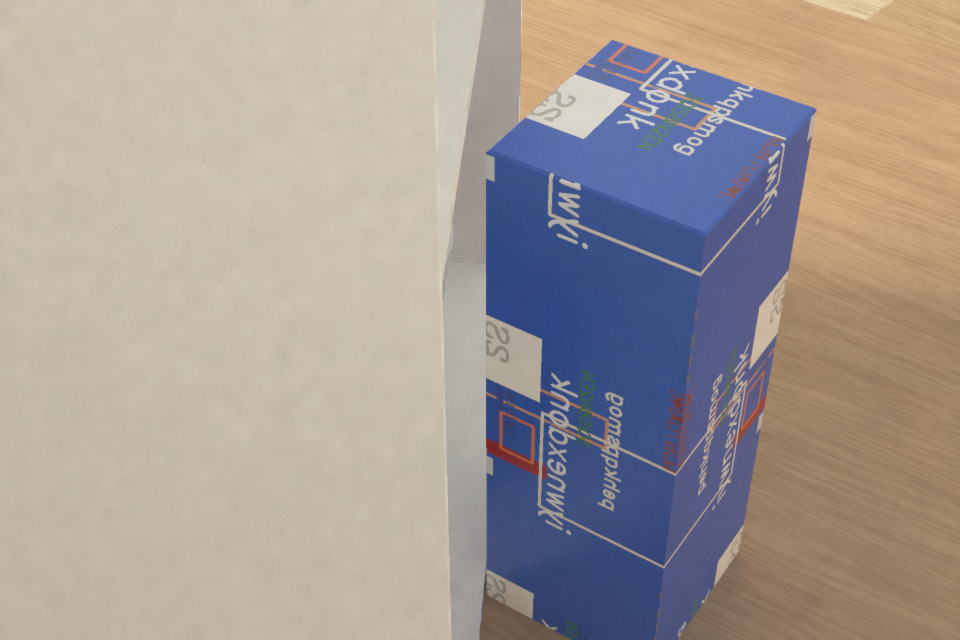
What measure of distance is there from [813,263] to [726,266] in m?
0.302

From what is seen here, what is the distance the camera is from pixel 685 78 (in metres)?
0.466

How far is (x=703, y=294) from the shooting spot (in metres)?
0.428

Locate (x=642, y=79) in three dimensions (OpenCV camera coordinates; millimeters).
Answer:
(50, -74, 466)

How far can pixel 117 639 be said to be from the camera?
411 mm

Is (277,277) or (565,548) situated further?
(565,548)

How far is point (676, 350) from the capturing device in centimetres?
44.2

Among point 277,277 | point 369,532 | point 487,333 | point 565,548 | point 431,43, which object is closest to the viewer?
point 431,43

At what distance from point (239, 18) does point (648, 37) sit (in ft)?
2.058

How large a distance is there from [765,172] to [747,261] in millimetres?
31

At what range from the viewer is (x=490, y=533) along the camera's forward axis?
553 mm

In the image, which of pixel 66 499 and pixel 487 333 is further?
pixel 487 333

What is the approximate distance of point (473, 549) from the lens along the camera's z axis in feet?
1.935

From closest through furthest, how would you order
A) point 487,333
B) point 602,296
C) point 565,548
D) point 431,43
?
point 431,43
point 602,296
point 487,333
point 565,548

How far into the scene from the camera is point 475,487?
2.013ft

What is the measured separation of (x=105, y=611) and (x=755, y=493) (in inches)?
11.90

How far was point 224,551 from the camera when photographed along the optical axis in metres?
0.382

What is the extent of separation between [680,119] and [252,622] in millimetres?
191

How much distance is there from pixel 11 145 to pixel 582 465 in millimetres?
250

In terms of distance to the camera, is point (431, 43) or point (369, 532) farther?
point (369, 532)

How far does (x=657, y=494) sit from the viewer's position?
0.485m

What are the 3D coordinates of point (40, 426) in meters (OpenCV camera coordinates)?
(-0.104, 0.025, 0.356)

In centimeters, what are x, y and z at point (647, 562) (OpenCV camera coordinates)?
(5.6, 8.2, 50.9)
